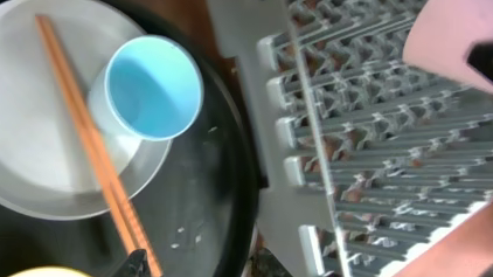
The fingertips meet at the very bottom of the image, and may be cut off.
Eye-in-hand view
- The blue cup at x=147, y=88 closer than 100 millimetres to the fingertips? Write 1 for yes and 0 for no.
- 0
